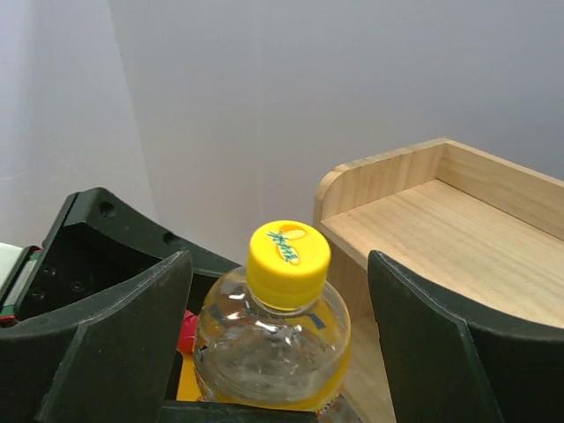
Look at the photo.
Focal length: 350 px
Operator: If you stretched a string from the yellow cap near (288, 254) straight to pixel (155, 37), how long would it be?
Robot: The yellow cap near (288, 254) and pixel (155, 37) are 739 mm apart.
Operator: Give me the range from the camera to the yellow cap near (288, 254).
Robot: From the viewpoint of this photo, the yellow cap near (288, 254) is 120 mm away.
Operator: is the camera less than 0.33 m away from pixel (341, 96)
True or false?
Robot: False
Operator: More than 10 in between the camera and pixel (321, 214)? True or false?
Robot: True
